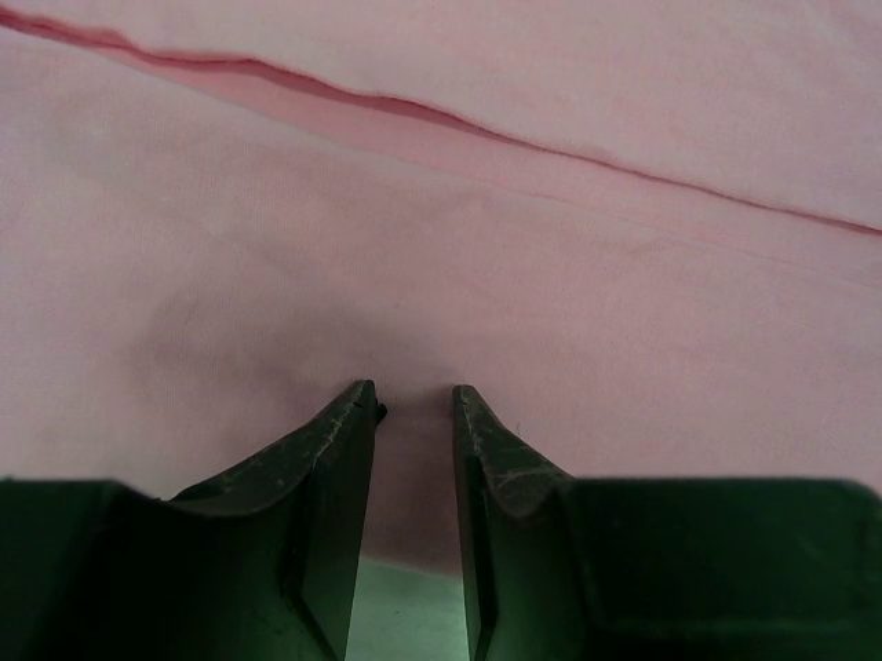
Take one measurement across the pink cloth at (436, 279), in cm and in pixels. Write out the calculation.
Physical span ≈ 12.3 cm
Opposite edges: (374, 553), (470, 130)
Span in the image = √((470 - 374)² + (553 - 130)²) = 434 px
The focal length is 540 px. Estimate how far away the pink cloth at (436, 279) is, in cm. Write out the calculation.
Depth = focal length × physical span / span in the image = 540 × 12.3 / 434 = 15.3 cm
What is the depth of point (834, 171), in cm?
16.2
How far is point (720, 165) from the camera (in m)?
0.161
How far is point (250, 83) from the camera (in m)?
0.158
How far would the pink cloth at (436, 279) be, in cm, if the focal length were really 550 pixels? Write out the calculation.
Depth = focal length × physical span / span in the image = 550 × 12.3 / 434 = 15.6 cm
